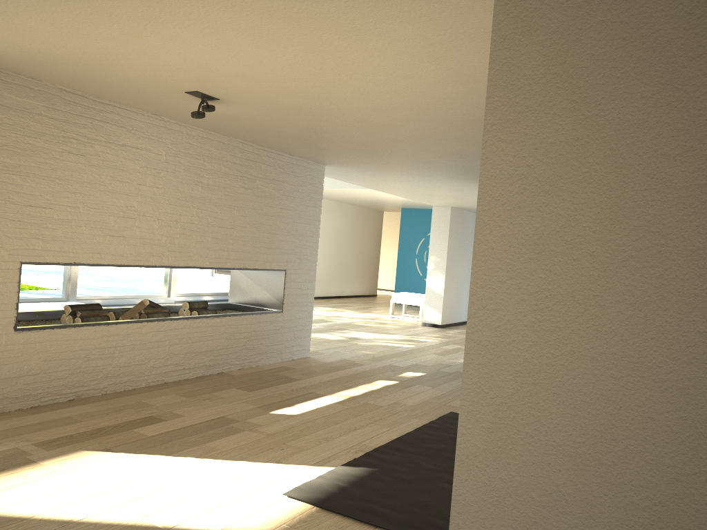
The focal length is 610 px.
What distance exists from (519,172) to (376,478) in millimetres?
1939

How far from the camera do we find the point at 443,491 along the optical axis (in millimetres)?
2882

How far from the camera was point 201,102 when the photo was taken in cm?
363

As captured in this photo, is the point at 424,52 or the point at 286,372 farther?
the point at 286,372

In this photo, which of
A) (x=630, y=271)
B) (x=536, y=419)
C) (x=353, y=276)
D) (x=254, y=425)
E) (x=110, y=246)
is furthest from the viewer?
(x=353, y=276)

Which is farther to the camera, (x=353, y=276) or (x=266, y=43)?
(x=353, y=276)

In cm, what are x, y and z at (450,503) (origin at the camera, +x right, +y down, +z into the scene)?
(44, 111, 275)

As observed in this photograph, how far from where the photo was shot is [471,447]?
1602 millimetres

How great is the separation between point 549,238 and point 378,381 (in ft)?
13.0

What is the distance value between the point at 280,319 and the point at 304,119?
7.55 feet

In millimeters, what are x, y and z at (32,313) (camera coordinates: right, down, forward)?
(-2273, 401, 4338)

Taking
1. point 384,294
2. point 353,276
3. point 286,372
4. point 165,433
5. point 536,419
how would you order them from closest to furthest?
point 536,419, point 165,433, point 286,372, point 353,276, point 384,294

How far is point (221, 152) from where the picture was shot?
4.93 m

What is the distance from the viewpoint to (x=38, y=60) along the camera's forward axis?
3.16 meters

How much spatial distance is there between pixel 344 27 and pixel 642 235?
4.68 ft

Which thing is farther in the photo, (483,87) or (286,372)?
(286,372)

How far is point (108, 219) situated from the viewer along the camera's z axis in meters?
4.07

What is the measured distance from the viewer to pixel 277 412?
160 inches

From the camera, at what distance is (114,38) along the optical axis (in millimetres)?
2698

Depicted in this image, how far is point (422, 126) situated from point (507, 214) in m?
2.52

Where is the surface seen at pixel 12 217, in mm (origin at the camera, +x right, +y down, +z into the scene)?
(-1955, -226, 3505)

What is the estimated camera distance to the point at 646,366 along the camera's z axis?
4.59 ft

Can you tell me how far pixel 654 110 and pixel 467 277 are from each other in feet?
30.7
